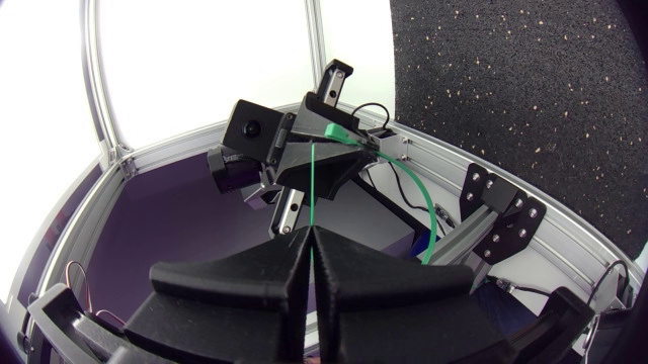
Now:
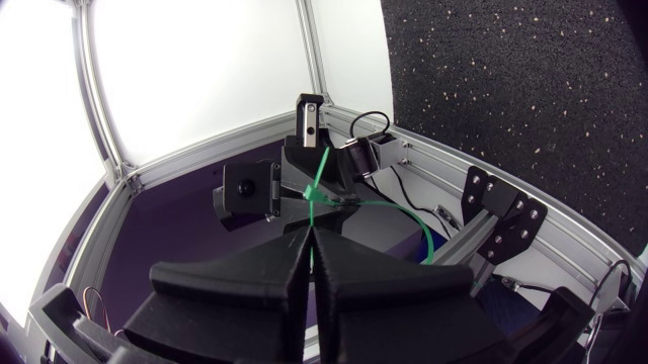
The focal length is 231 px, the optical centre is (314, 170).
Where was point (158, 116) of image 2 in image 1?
[157, 100]
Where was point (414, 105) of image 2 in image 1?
[416, 102]
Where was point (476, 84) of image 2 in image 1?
[479, 83]
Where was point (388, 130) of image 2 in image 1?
[388, 126]
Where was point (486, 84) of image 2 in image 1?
[490, 83]
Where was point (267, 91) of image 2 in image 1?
[269, 82]
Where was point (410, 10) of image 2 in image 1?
[418, 9]
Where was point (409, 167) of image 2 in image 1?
[408, 163]
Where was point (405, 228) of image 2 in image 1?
[397, 229]
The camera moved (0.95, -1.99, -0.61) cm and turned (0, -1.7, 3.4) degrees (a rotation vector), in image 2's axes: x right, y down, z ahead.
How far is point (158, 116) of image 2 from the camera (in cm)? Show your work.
Same point in image 1: (157, 100)
Lens distortion: too large to triangulate
Depth ~ 59.5 cm
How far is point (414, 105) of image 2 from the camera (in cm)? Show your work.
Same point in image 1: (416, 102)
Lens distortion: too large to triangulate
Depth ~ 42.0 cm
